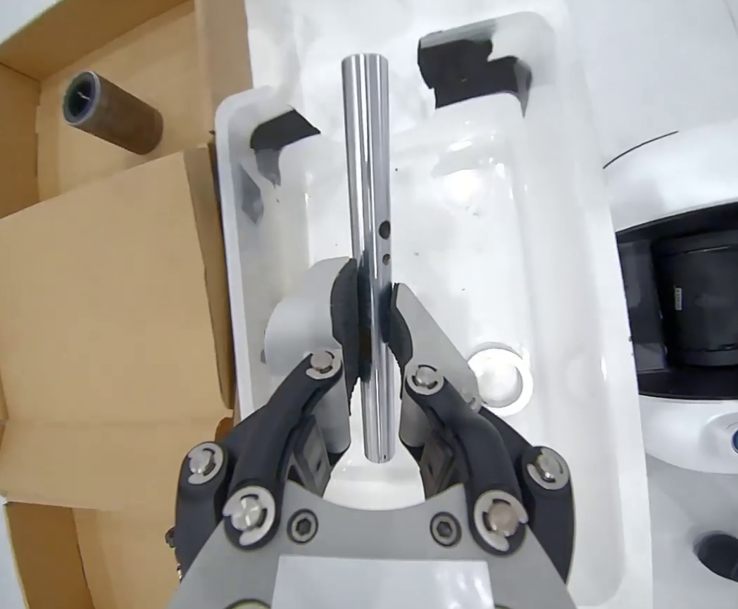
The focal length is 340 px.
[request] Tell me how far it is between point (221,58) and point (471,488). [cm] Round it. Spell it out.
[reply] thirty-three centimetres
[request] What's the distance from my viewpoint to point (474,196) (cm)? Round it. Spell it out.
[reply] twenty-six centimetres
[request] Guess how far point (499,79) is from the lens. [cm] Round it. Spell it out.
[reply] twenty centimetres
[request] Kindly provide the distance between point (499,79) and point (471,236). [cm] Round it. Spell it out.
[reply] eleven centimetres
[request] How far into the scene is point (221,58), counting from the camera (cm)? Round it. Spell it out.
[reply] twenty-six centimetres
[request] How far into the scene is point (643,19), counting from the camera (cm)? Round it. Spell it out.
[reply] seventy-six centimetres
